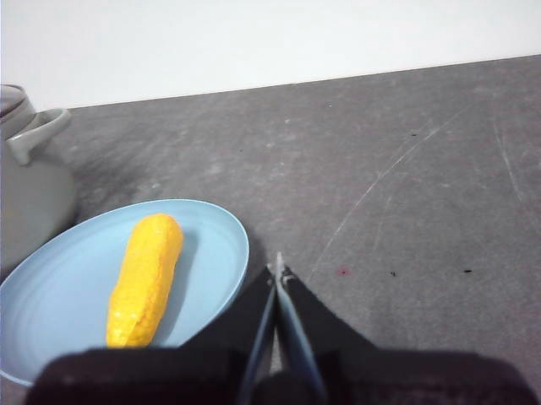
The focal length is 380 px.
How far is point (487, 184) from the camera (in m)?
0.365
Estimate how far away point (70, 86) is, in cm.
78.9
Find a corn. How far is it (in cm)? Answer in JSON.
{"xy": [144, 278], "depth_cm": 27.0}
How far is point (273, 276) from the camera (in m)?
0.118
